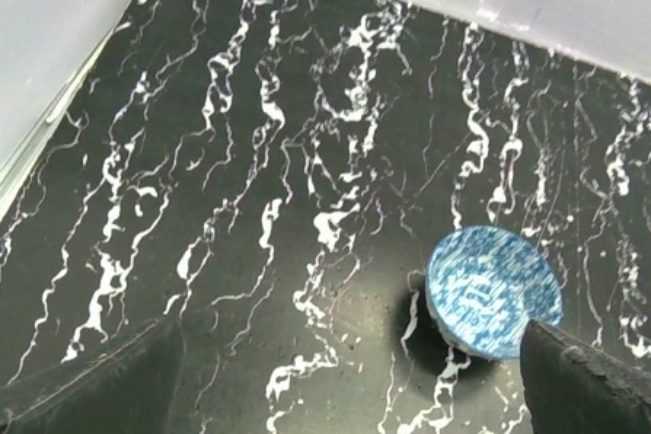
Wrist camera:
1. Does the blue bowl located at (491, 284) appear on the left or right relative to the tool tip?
Easy: right.
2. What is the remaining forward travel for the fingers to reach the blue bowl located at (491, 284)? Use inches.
Around 9.0 in forward.
